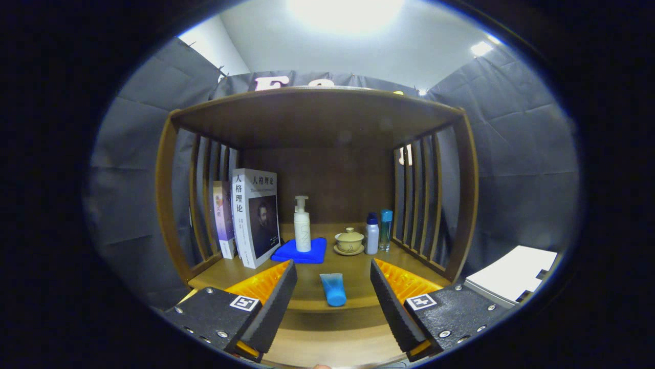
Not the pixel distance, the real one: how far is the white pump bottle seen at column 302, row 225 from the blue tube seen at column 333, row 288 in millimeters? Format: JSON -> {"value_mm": 228}
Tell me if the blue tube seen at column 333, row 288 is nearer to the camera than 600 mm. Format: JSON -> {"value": true}
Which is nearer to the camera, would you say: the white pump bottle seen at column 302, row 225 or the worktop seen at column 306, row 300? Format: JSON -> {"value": "worktop"}
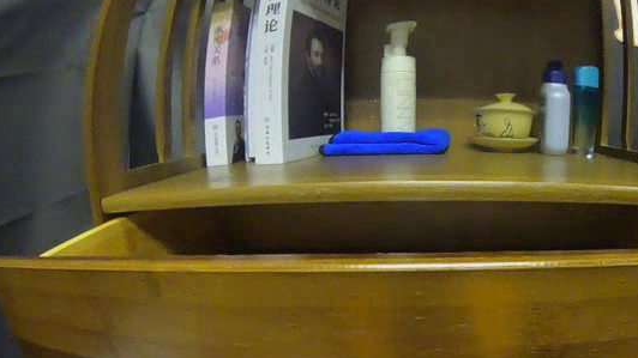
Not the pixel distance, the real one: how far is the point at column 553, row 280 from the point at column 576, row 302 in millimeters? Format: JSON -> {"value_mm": 14}
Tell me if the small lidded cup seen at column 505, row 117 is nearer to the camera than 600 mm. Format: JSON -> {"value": true}
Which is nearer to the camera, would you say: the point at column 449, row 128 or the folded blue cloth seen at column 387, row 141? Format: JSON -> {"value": "folded blue cloth seen at column 387, row 141"}
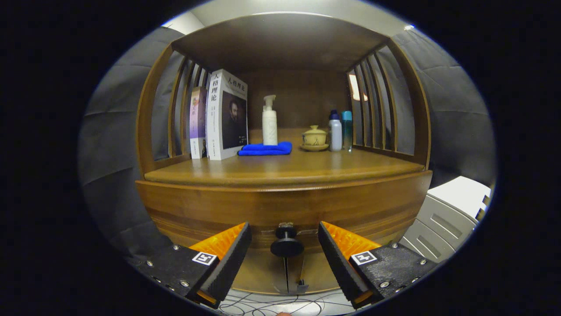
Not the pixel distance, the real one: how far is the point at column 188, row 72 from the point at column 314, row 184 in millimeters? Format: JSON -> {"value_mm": 466}
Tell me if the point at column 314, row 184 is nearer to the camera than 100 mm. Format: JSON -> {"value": false}
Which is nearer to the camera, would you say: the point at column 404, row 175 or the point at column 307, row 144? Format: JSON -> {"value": "point at column 404, row 175"}
